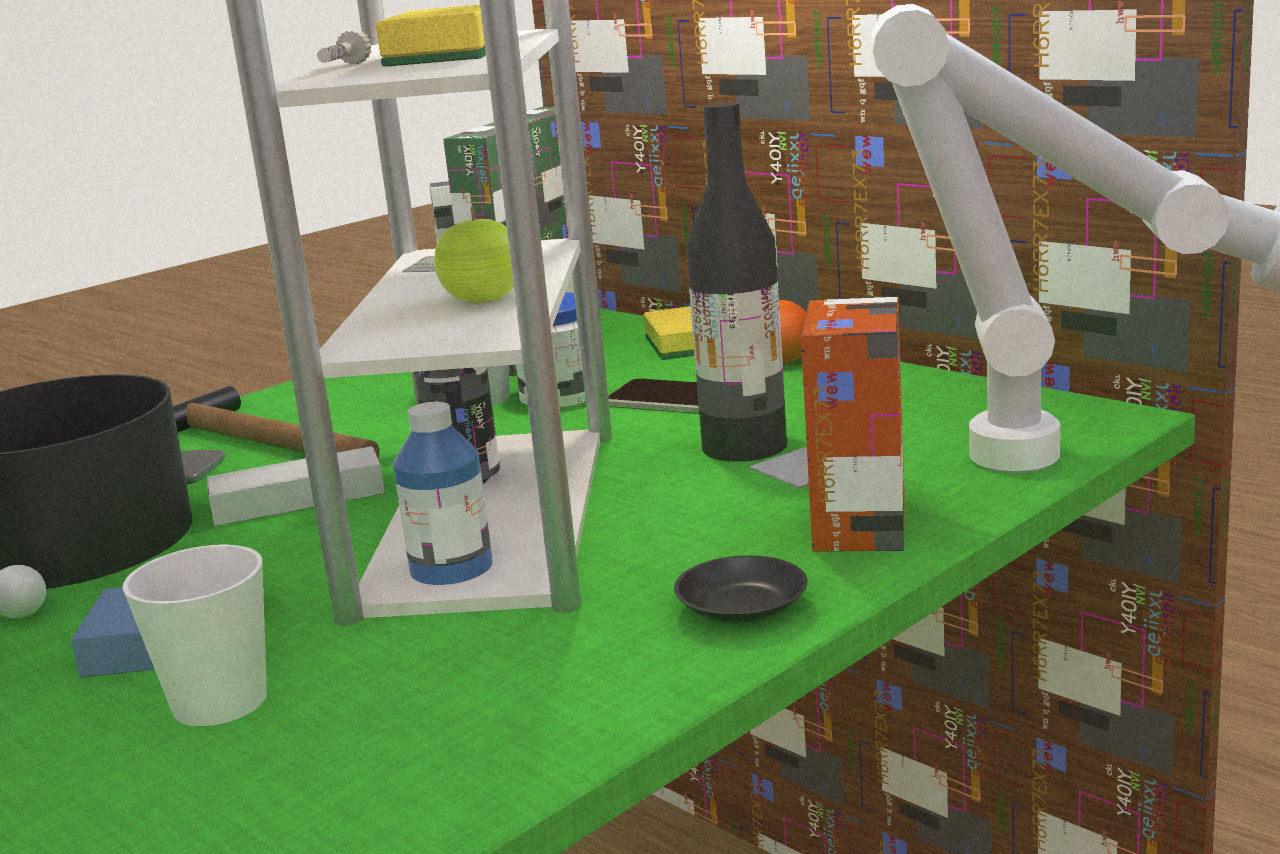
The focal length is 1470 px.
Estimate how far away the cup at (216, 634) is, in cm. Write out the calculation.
Actual size ≈ 11.6 cm
Edge pixels: (182, 550), (248, 713)
Apparent size = √((248 - 182)² + (713 - 550)²) = 176 px
Distance from the camera = focal length · actual size / apparent size = 1470 · 11.6 / 176 = 96.9 cm
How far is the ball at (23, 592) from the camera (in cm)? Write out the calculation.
Actual size ≈ 3.8 cm
Edge pixels: (23, 565), (23, 617)
Apparent size = 617 - 565 = 52 px
Distance from the camera = focal length · actual size / apparent size = 1470 · 3.8 / 52 = 107.4 cm
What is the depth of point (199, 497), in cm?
131.2
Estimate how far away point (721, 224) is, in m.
1.218
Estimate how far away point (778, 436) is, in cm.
128.4
